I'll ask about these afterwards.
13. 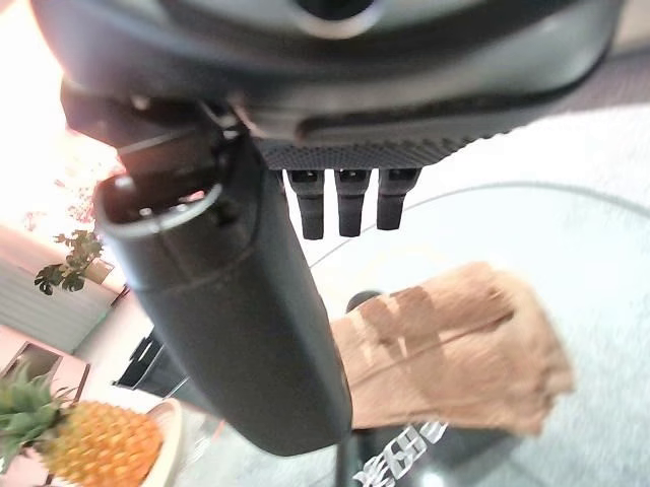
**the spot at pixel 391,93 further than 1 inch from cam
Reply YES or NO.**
YES

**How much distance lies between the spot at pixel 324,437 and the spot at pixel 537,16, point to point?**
They're about 4.0 inches apart.

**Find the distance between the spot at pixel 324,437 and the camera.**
Around 3.4 inches.

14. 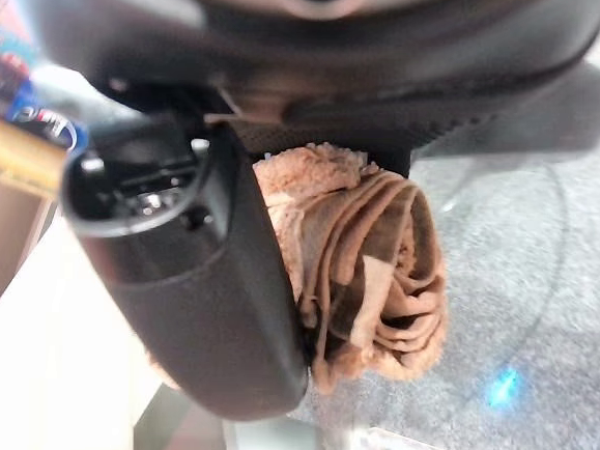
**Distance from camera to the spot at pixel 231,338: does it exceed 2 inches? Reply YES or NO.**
YES

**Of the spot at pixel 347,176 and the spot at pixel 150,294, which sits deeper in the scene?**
That would be the spot at pixel 347,176.

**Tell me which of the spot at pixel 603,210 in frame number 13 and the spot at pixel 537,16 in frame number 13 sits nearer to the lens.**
I'd say the spot at pixel 537,16 in frame number 13.

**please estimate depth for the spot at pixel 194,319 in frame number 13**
2.3 inches or so.

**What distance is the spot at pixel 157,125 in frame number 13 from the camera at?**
About 2.0 inches.

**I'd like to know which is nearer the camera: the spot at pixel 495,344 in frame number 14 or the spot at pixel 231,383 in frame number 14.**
The nearer one is the spot at pixel 231,383 in frame number 14.

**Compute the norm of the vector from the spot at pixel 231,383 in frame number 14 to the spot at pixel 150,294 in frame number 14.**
Close to 1.1 inches.

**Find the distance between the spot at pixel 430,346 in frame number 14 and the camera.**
Roughly 3.4 inches.

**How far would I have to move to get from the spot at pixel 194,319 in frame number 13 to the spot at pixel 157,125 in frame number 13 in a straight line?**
Just about 1.4 inches.

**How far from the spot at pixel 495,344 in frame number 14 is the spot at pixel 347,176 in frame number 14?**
roughly 4.8 inches

